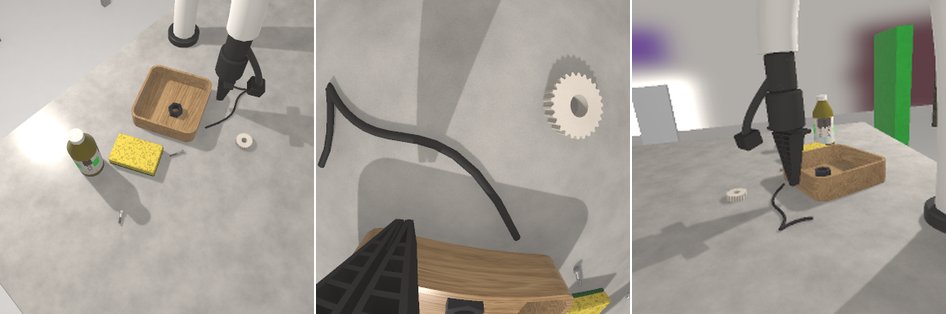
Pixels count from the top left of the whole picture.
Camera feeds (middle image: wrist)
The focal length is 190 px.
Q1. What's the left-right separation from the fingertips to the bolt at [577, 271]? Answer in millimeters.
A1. Centering the tool tip on the bolt at [577, 271] calls for a sideways translation of 139 millimeters right.

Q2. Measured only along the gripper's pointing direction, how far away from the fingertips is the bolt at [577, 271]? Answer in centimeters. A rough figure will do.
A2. In the pointing direction, the distance still to close between the jaws and the bolt at [577, 271] is 3 centimeters.

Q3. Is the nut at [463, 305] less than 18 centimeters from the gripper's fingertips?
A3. Yes

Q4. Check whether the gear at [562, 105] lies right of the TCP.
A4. Yes

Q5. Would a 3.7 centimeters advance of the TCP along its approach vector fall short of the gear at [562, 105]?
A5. No

